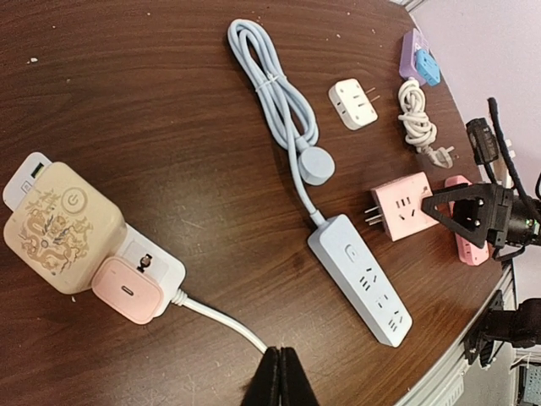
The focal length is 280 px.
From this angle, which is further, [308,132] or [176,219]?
[308,132]

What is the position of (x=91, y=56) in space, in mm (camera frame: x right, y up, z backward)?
(-188, 157, -216)

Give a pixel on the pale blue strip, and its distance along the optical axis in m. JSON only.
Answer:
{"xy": [363, 282], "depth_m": 0.280}

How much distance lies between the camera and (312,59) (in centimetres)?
34.4

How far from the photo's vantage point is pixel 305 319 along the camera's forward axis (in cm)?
27.3

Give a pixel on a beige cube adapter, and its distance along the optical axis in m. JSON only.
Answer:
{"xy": [59, 228], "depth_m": 0.117}

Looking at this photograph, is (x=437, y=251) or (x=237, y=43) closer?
(x=237, y=43)

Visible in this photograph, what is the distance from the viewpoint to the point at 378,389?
0.300m

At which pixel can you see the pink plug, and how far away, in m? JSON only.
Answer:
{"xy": [127, 290], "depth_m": 0.145}

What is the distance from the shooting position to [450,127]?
49.5 centimetres

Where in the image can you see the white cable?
[216,315]

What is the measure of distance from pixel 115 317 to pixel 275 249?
0.524 ft

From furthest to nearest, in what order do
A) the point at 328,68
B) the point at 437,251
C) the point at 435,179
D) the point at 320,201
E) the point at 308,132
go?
1. the point at 435,179
2. the point at 437,251
3. the point at 328,68
4. the point at 320,201
5. the point at 308,132

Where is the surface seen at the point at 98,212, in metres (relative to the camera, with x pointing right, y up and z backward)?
(-0.094, -0.001, -0.129)

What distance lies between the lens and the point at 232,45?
0.909ft

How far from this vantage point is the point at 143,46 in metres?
0.243

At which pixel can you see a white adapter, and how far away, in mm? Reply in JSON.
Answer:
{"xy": [354, 103], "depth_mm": 339}

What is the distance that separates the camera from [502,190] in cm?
23.1

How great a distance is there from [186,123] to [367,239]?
239 mm

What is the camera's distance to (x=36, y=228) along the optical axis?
0.364ft

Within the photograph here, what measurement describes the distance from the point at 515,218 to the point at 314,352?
269 millimetres

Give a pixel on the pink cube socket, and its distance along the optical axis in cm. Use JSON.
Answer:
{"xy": [405, 208], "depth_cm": 28.7}

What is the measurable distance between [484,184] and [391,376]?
0.870 feet
